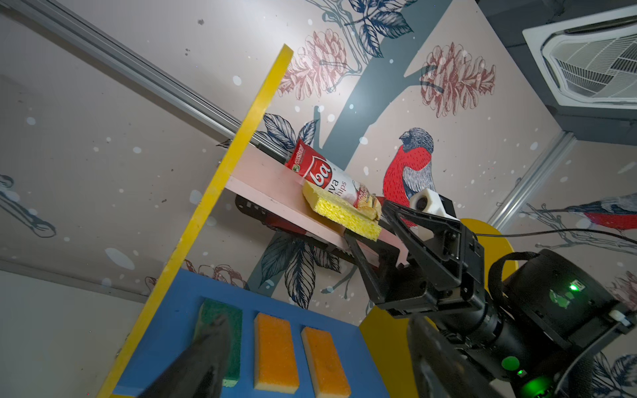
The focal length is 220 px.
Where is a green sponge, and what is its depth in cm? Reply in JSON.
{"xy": [213, 308], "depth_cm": 38.1}
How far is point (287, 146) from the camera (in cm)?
52.1
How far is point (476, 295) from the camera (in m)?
0.175
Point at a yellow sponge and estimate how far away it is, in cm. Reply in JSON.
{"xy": [275, 361], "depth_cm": 36.7}
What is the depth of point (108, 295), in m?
0.465
